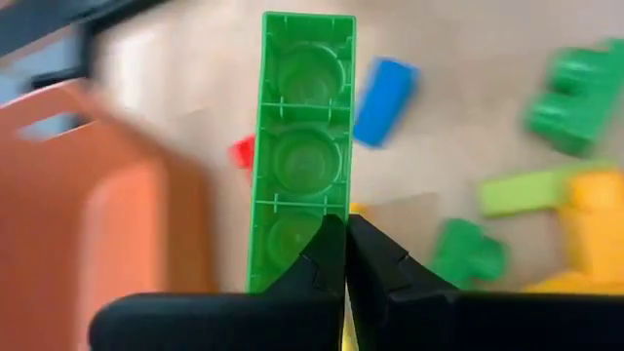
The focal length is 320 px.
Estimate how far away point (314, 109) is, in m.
0.11
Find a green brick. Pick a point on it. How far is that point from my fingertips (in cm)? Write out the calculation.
Where the fingertips would meet: pixel (344, 233), depth ~ 11.0 cm
Green brick: pixel (304, 140), depth ~ 11.8 cm
Forward = object depth - fingertip depth = 11.8 - 11.0 = 0.8 cm
Right of the fingertips ~ -1.4 cm
Down from the fingertips ~ -3.3 cm
Straight-line distance = sqrt(forward**2 + right**2 + down**2) = sqrt(0.8**2 + (-1.4)**2 + (-3.3)**2) = 3.7 cm
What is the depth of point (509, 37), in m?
0.23
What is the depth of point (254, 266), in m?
0.11
